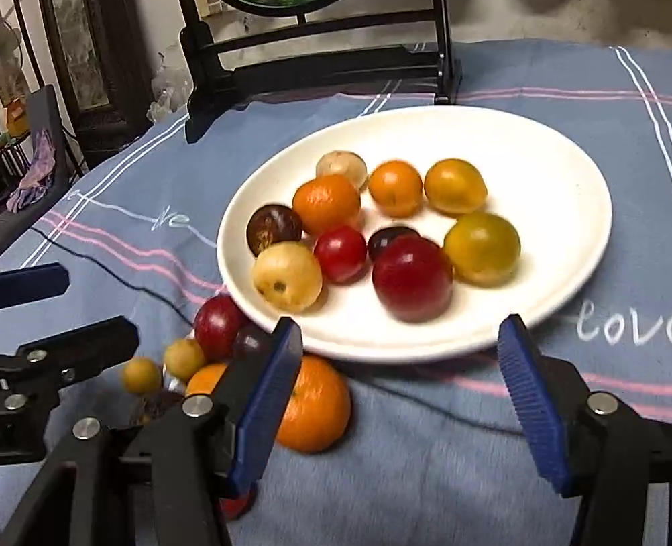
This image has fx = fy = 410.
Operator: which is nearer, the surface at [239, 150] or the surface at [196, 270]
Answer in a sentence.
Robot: The surface at [196, 270] is closest.
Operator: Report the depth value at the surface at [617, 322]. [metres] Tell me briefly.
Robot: Around 0.175 m.
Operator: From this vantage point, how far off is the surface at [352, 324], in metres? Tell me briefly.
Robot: Around 0.224 m.
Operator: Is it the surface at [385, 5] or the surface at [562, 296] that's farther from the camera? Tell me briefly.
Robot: Looks like the surface at [385, 5].
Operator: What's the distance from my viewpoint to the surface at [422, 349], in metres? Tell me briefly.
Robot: Looks like 0.167 m.
